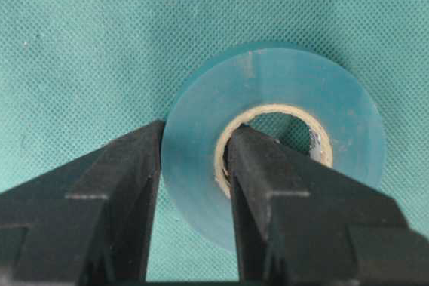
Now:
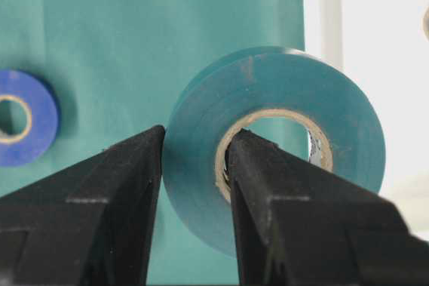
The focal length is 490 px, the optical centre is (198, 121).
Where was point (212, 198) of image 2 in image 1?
moved
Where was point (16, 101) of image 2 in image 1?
out of view
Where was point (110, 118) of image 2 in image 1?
hidden
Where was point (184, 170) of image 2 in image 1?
moved
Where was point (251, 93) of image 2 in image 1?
moved
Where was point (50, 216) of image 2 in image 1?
on the gripper
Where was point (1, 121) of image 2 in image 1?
out of view
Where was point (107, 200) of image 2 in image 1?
on the gripper
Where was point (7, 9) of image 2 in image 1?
out of view
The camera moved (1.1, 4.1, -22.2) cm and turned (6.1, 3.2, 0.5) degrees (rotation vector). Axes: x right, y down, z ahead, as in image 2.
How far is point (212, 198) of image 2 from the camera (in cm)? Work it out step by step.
Same point in image 1: it moved, so can't triangulate
Estimated depth ≈ 15.3 cm
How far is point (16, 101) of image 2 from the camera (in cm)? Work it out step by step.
Same point in image 1: out of view, so can't triangulate
Estimated depth ≈ 37.6 cm
